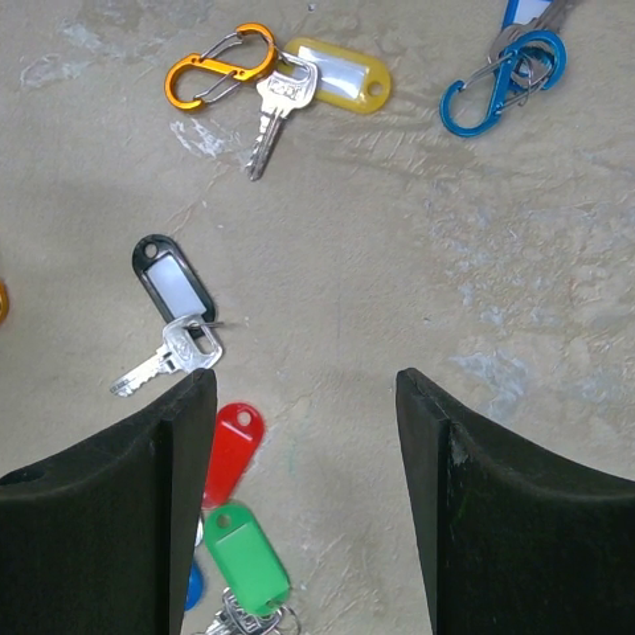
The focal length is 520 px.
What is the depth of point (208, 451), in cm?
13.7
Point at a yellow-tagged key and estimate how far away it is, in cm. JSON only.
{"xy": [355, 82], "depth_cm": 21.3}
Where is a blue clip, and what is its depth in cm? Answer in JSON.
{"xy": [513, 56], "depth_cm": 20.0}
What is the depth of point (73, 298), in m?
0.228
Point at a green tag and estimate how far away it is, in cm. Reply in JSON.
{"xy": [254, 574], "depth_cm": 21.5}
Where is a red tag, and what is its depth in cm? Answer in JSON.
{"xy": [240, 426], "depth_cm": 21.9}
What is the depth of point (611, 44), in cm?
20.6
